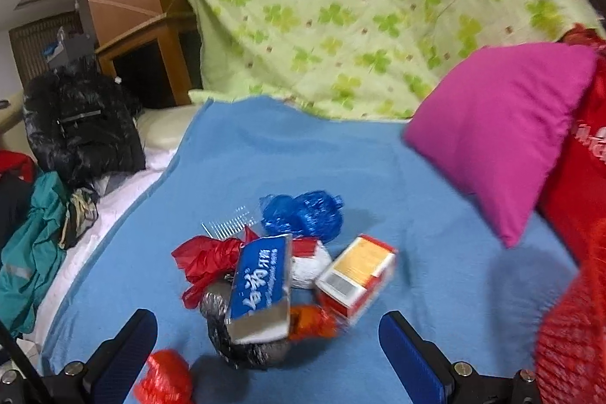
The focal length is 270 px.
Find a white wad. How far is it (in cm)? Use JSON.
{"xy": [308, 269], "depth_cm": 27.8}
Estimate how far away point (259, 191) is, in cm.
47.5
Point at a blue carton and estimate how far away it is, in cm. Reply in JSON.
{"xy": [262, 291], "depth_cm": 20.1}
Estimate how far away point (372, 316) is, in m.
0.260
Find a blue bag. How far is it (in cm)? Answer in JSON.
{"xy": [301, 213], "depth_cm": 32.3}
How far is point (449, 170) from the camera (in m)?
0.384
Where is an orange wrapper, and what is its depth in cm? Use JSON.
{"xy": [312, 324], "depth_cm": 22.2}
